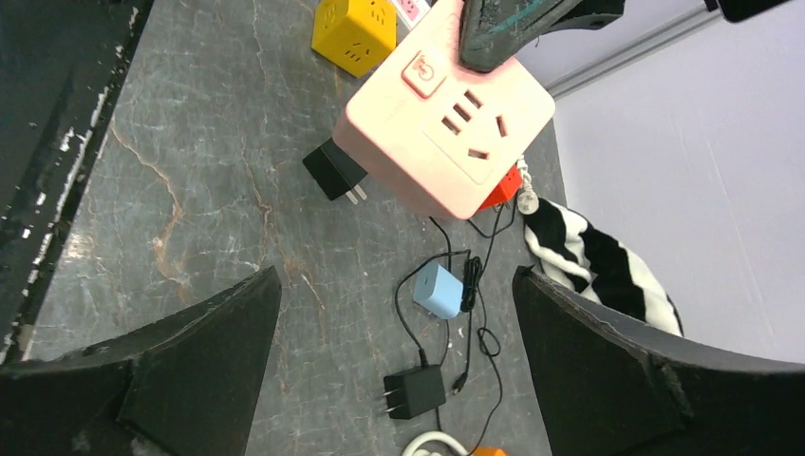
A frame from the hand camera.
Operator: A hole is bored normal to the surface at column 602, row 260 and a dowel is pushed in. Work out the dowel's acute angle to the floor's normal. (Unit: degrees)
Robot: 80
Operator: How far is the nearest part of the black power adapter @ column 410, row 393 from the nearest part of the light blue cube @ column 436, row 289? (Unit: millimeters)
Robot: 55
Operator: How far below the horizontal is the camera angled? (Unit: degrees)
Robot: 40
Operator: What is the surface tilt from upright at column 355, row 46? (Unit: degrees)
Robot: 1
